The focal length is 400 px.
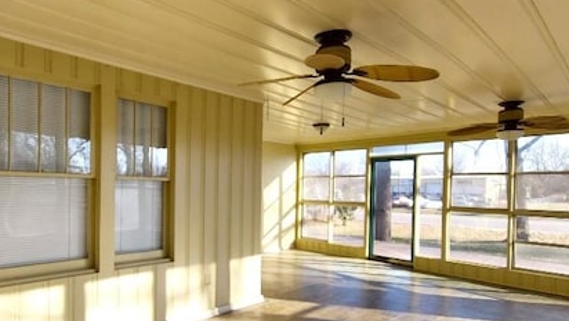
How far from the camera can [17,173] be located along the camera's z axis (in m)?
3.03

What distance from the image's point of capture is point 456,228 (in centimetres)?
719

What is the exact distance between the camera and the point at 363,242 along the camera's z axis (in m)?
8.49

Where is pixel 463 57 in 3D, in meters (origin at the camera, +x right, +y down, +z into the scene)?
(1.51, -0.86, 3.59)

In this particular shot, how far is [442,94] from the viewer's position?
4.89 metres

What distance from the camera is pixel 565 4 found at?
2661 mm

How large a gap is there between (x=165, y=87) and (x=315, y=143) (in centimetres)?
573

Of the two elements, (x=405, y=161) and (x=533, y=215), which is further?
(x=405, y=161)

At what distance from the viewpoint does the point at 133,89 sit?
12.4ft

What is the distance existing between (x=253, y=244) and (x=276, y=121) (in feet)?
7.73

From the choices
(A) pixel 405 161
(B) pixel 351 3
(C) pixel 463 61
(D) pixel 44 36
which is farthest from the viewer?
(A) pixel 405 161

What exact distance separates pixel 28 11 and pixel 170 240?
7.96ft

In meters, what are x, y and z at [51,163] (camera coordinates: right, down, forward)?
(-2.02, 0.03, 3.28)

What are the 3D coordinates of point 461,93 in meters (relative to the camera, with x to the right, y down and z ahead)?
(2.03, -0.76, 4.84)

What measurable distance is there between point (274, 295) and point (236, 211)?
146 centimetres

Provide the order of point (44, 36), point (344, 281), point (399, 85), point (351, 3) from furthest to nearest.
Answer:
point (344, 281), point (399, 85), point (44, 36), point (351, 3)

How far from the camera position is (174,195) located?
4129mm

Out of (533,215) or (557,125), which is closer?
(557,125)

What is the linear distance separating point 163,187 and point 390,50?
8.48 feet

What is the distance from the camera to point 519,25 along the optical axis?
9.68ft

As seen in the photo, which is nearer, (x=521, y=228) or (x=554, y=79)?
(x=554, y=79)

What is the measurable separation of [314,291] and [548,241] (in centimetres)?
364

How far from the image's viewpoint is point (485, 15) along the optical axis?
278 cm
